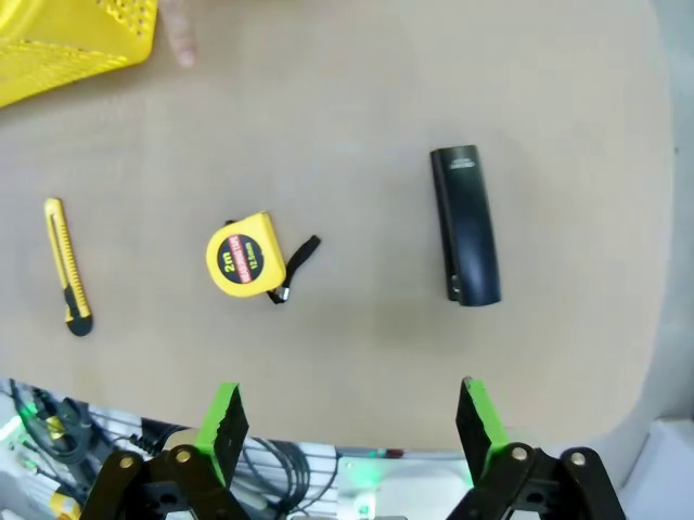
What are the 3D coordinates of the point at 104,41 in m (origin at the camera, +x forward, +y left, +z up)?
(0.216, 0.178, 0.168)

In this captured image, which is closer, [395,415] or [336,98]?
[336,98]

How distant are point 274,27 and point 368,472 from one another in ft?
1.765

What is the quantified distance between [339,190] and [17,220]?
0.367 metres

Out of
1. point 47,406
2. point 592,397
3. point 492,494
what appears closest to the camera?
point 492,494

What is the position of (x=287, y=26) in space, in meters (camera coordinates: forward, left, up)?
(0.281, 0.049, 0.201)

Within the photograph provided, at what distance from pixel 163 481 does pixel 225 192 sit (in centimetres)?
26.2

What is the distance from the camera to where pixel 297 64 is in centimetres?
28.7

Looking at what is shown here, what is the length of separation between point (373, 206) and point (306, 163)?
63 mm

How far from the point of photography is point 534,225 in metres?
0.297

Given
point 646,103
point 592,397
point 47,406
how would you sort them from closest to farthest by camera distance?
point 646,103, point 592,397, point 47,406

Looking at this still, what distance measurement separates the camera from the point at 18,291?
0.348 meters

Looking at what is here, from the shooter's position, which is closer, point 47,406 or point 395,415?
point 395,415

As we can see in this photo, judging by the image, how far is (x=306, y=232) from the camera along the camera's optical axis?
0.311 meters

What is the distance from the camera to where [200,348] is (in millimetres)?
338

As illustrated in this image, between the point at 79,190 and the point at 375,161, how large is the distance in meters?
0.285

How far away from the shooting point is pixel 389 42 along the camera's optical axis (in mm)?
279

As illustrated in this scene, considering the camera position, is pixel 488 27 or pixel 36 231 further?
pixel 36 231

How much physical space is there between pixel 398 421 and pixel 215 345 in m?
0.179

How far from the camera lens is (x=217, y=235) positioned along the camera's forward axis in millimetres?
295

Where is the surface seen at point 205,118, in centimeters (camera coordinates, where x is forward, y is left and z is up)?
(30.0, 11.8, 12.7)

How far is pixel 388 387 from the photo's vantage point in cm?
33.1

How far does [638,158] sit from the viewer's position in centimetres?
27.7
